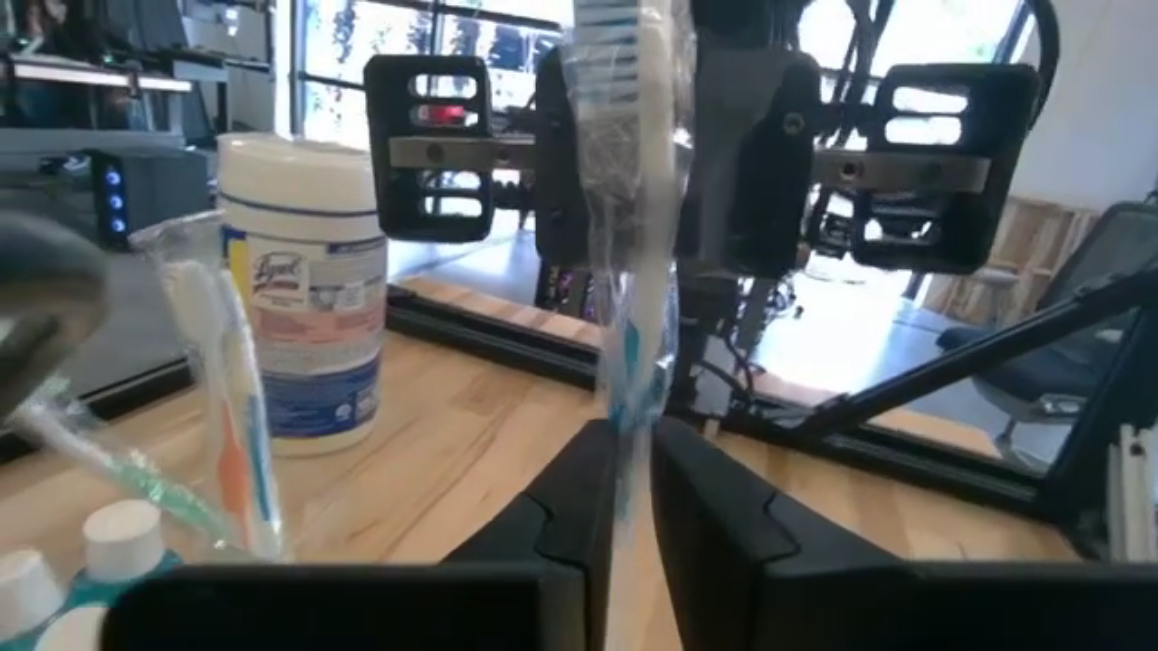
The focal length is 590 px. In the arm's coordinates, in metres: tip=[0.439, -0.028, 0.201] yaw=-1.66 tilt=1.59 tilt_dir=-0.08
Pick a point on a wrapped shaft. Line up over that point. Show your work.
Wrapped shaft: at (625, 272)
Going straight down, the gripper lands at: (636, 433)
Error right in the image ≈ -0.008 m
Error up in the image ≈ 0.003 m
Image right, in the arm's axes = (cos(yaw), sin(yaw)) = (cos(-1.66), sin(-1.66)) = (-0.089, -0.996)
Image up, in the arm's axes = (-sin(yaw), cos(yaw)) = (0.996, -0.089)
Move = error right * image right + error up * image up = -0.008 * (-0.089, -0.996) + 0.003 * (0.996, -0.089) = (0.004, 0.008) m
Goal = tip + move = (0.439, -0.028) + (0.004, 0.008) = (0.443, -0.020) m
Distance to move = sqrt(0.004^2 + 0.008^2) = 0.009 m
Already lined up (within 0.02 m)? 0.009 < 0.02, so yes
